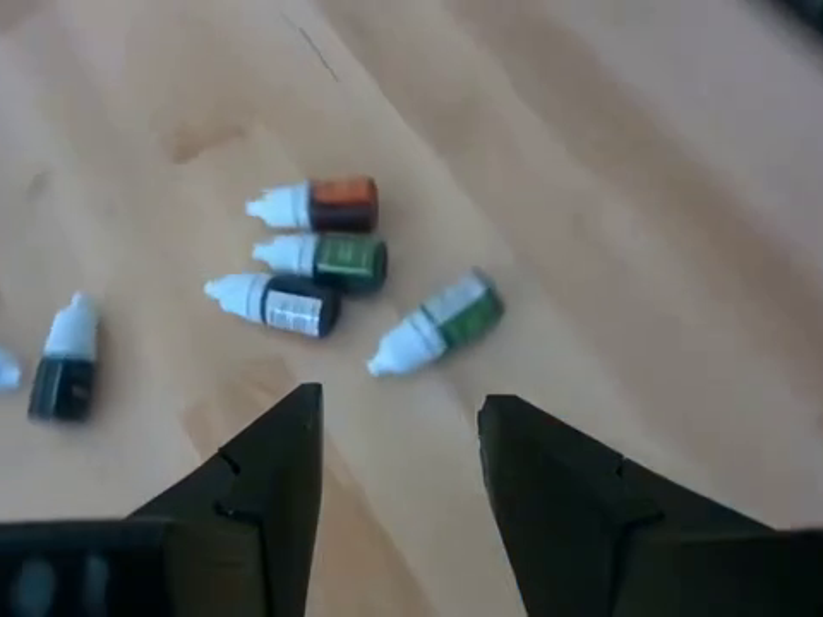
### To tow the tiny white-capped bottle at (x=460, y=314) over to the white cap at (x=280, y=208), which way should the robot drag it, right or left?
left

### Reading the picture like a line of English text, which of the tiny white-capped bottle at (x=460, y=314) or the white cap at (x=280, y=208) would you reach last?
the tiny white-capped bottle

### Were the photo printed and hung upside down on a wall, which of the white cap at (x=280, y=208) or the tiny white-capped bottle at (x=460, y=314) would be seen nearer the ceiling?
the tiny white-capped bottle

